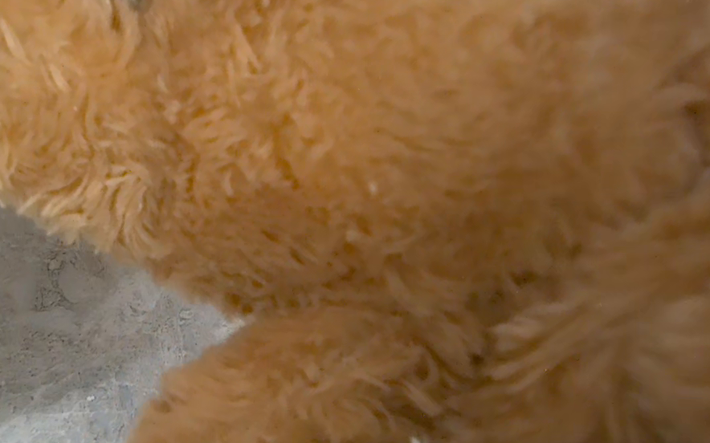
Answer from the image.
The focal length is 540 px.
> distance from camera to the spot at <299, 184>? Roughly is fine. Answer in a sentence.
Its depth is about 0.10 m.
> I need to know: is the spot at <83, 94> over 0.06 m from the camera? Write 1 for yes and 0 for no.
1
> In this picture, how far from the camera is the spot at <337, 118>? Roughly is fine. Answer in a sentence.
I'd estimate 0.10 m.
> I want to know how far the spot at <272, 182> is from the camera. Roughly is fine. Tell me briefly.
About 0.10 m from the camera.
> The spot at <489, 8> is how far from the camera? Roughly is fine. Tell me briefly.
About 0.10 m.
